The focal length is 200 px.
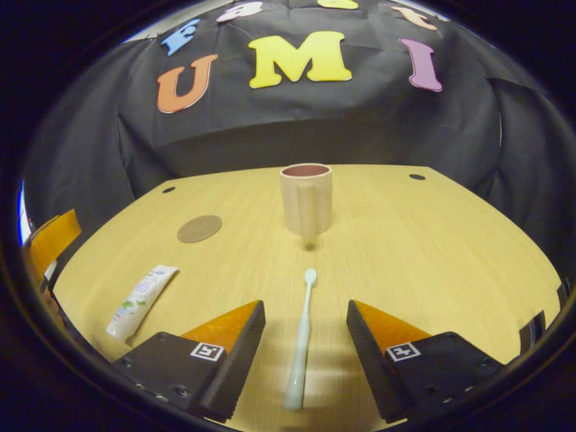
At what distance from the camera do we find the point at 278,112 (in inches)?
21.58

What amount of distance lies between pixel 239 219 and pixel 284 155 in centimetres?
37.7

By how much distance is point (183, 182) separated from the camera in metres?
0.636

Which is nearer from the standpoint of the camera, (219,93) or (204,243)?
(204,243)

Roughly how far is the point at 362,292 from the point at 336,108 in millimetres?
588

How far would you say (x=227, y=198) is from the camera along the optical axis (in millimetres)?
429

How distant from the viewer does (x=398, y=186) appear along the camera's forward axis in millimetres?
395

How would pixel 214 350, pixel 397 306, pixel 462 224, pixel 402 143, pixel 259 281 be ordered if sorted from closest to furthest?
pixel 214 350 < pixel 397 306 < pixel 259 281 < pixel 462 224 < pixel 402 143

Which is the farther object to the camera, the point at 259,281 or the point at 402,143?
the point at 402,143

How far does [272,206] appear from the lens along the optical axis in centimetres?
36.5

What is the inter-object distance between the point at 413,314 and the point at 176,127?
920 millimetres

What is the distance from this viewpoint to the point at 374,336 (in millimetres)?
81

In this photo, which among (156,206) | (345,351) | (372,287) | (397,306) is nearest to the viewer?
(345,351)

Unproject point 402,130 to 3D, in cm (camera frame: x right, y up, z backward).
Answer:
(37.2, 33.0, -49.6)

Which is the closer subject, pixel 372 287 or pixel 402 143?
pixel 372 287

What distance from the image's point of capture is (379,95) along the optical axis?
1.473ft

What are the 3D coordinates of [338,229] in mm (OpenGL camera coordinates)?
(73, -22, -276)

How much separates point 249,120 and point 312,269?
0.594m

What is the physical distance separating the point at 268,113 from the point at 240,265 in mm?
562

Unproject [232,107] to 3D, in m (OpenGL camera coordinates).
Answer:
(-0.210, 0.441, -0.565)

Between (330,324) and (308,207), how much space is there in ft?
0.465

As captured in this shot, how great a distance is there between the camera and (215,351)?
0.218ft

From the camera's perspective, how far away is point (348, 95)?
1.561ft
